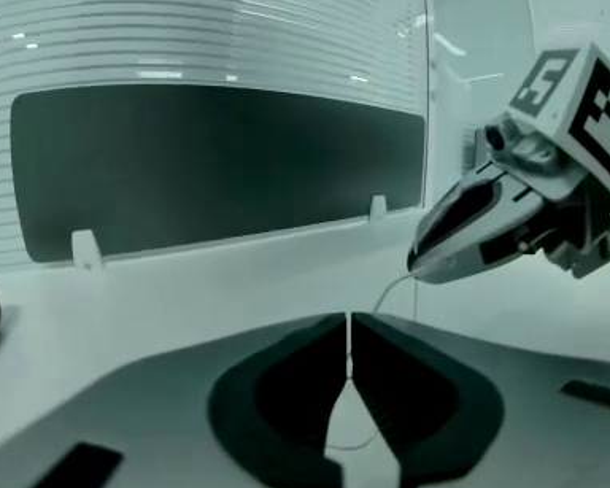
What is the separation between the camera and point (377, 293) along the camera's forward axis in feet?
0.869

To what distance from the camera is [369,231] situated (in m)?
0.454

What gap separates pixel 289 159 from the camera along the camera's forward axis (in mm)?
382

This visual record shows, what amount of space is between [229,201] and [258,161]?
76 millimetres

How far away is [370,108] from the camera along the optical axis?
41.2cm

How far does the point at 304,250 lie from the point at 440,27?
75.7 centimetres

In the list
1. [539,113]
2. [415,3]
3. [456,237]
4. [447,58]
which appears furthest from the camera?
[447,58]

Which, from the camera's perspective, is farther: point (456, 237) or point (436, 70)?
point (436, 70)

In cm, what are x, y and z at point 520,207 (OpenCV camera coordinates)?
(12.5, -1.7, 10.5)

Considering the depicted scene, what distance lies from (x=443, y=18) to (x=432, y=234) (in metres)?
0.794

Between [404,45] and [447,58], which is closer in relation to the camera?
[404,45]

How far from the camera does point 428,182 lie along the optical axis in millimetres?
585

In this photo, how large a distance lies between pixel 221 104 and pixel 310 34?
0.803 feet

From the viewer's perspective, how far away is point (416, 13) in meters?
0.414

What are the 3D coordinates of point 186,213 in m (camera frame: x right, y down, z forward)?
(-0.176, -0.040, 0.344)

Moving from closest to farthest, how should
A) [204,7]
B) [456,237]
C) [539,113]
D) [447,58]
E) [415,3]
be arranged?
[539,113]
[456,237]
[204,7]
[415,3]
[447,58]

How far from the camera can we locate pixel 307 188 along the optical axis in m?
0.413

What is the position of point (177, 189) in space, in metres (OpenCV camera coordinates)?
(-0.186, -0.072, 0.327)

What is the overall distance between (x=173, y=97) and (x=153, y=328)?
285mm

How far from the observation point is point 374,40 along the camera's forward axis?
40.6cm

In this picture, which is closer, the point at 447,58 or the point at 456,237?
the point at 456,237

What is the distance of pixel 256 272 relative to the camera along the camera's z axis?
1.046ft

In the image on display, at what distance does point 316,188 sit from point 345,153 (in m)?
0.089
